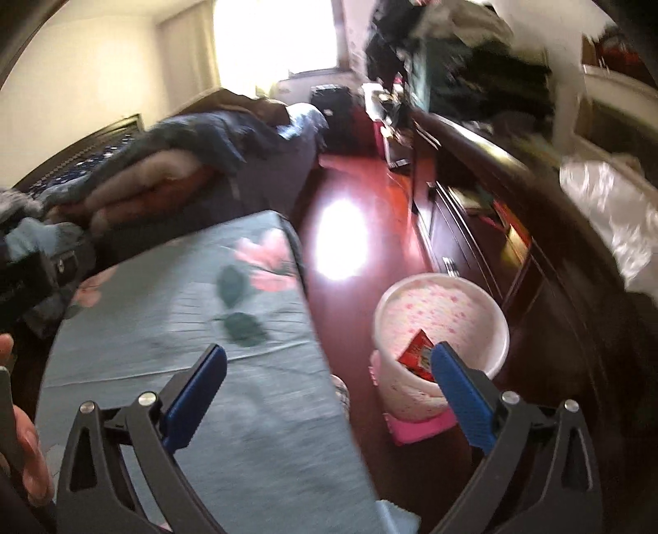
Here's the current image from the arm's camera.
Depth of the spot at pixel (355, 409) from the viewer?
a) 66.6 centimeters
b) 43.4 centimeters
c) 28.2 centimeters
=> a) 66.6 centimeters
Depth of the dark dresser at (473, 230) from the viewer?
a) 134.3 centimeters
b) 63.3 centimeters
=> b) 63.3 centimeters
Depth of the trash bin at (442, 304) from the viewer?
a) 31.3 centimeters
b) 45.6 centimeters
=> b) 45.6 centimeters
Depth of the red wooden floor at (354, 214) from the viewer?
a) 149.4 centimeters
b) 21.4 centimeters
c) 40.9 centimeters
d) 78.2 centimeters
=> a) 149.4 centimeters
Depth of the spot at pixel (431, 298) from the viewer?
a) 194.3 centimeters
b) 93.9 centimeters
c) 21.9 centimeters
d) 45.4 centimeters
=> d) 45.4 centimeters
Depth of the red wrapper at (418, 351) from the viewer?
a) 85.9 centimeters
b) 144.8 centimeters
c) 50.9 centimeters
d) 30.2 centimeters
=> c) 50.9 centimeters
